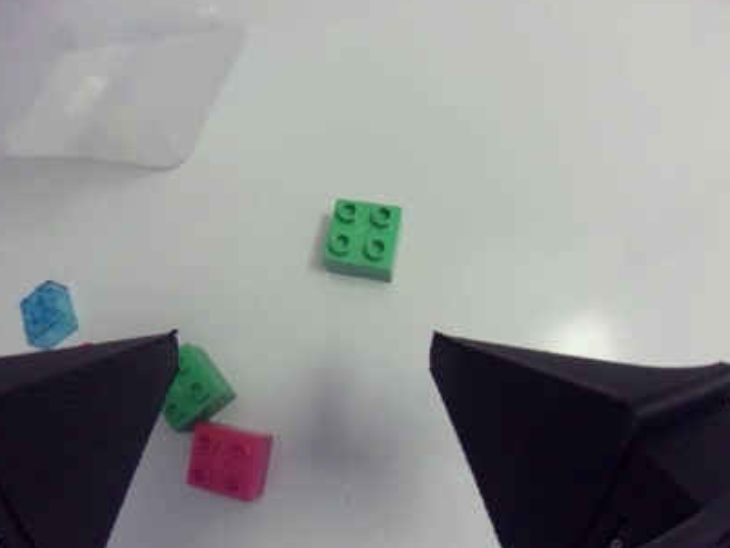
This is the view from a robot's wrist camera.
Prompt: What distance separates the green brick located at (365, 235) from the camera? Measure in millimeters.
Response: Seen from the camera, the green brick located at (365, 235) lies at a depth of 188 millimeters.

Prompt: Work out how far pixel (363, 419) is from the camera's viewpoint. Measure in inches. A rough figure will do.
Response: Pixel (363, 419) sits 7 inches from the camera.

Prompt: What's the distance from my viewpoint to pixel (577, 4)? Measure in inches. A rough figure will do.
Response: The distance from the camera to pixel (577, 4) is 10 inches.

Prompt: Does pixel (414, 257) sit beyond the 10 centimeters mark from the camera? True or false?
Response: true

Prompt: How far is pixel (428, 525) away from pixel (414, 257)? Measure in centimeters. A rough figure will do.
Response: As the crow flies, pixel (428, 525) to pixel (414, 257) is 13 centimeters.

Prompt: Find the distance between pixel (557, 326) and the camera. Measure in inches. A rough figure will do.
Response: Relative to the camera, pixel (557, 326) sits at a depth of 7 inches.

